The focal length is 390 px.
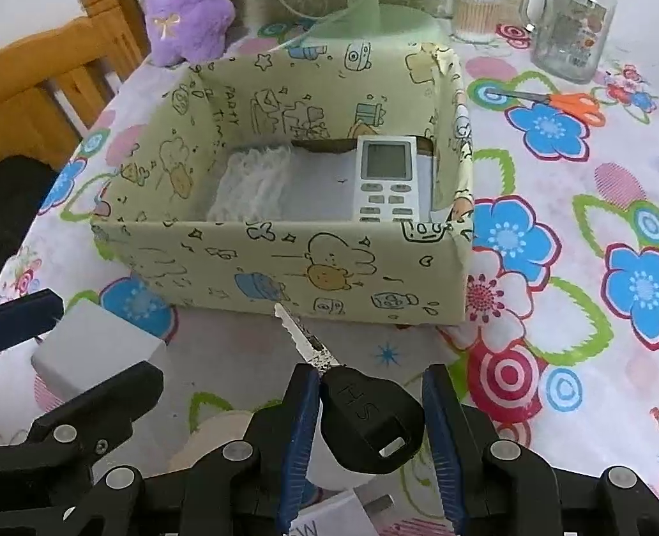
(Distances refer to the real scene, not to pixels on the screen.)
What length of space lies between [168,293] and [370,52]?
0.672 feet

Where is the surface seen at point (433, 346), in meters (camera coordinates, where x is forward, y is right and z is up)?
(0.226, 0.061, -0.047)

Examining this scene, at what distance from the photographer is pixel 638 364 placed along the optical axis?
0.192 meters

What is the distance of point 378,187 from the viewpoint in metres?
0.255

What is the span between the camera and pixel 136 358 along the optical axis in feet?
0.419

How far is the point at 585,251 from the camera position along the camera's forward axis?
0.239 meters

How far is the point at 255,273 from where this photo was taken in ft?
0.636

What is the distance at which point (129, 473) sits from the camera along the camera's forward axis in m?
0.069

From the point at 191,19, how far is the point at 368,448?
497 millimetres

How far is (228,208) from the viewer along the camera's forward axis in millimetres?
272

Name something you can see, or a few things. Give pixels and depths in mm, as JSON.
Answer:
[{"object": "key", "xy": [367, 421], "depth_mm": 110}]

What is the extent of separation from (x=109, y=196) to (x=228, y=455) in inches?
7.04

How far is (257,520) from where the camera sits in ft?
0.214

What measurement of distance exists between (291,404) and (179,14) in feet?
1.602

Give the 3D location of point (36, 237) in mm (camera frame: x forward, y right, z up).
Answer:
(342, -323, 34)

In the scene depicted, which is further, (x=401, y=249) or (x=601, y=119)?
(x=601, y=119)

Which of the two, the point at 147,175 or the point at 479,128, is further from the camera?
the point at 479,128

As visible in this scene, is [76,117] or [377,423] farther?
[76,117]
